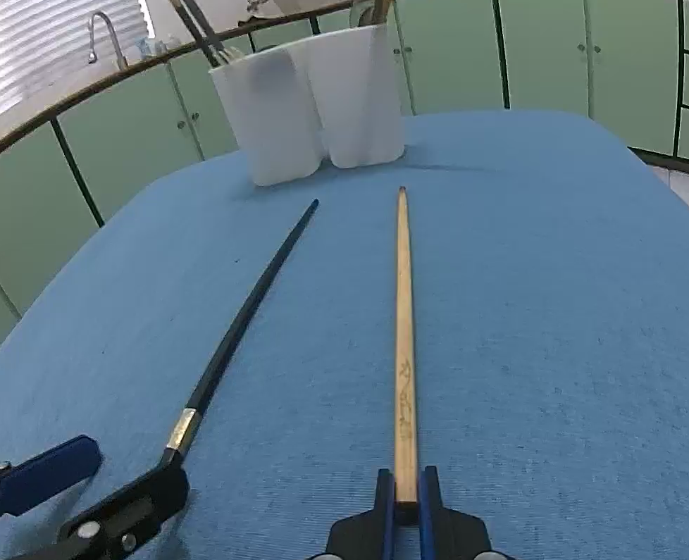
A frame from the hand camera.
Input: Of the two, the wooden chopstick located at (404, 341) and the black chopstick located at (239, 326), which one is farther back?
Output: the black chopstick
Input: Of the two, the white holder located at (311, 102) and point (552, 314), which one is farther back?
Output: the white holder located at (311, 102)
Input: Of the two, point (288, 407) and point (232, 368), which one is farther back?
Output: point (232, 368)
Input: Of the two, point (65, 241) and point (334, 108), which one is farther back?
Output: point (65, 241)
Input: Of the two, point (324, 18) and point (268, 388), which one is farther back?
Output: point (324, 18)
